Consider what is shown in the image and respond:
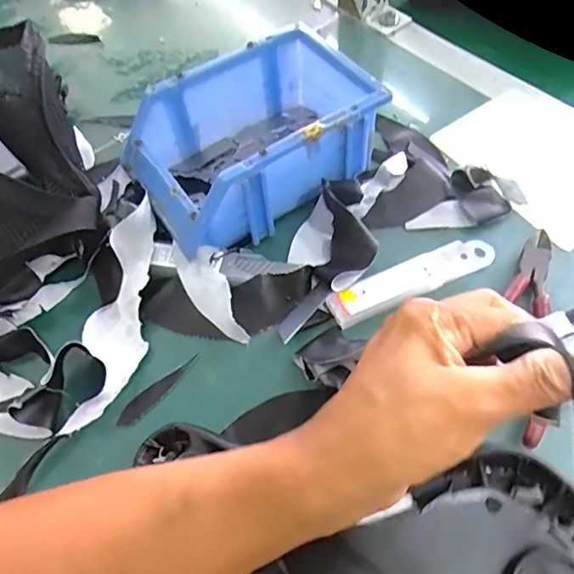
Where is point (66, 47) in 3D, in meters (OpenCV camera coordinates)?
(-0.244, -0.266, 0.574)

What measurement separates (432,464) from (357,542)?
75 mm

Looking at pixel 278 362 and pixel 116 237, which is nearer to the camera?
pixel 278 362

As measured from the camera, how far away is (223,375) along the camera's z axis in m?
0.34

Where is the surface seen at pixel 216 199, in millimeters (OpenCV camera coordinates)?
(-46, -58, 339)

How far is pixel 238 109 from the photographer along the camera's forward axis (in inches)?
17.53

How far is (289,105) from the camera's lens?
469mm

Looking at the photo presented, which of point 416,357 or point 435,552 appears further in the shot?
point 435,552

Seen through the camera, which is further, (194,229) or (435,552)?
(194,229)

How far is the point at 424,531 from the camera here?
0.776ft

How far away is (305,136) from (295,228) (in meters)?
0.08

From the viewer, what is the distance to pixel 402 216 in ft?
1.32

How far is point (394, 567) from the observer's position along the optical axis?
0.23 metres

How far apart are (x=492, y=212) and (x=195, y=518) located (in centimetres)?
30.9

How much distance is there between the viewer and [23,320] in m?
0.37

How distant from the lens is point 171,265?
0.38 meters

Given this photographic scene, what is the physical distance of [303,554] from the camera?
0.779 ft

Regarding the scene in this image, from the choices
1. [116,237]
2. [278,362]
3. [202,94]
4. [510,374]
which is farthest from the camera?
[202,94]

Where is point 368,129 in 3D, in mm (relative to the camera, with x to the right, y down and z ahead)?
(60, -115, 379)

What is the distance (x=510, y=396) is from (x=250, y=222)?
23.6 centimetres

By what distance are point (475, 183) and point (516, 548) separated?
0.850ft

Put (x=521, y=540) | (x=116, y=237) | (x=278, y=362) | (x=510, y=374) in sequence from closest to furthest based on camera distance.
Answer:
(x=510, y=374), (x=521, y=540), (x=278, y=362), (x=116, y=237)

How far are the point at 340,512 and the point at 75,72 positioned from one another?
1.713 feet
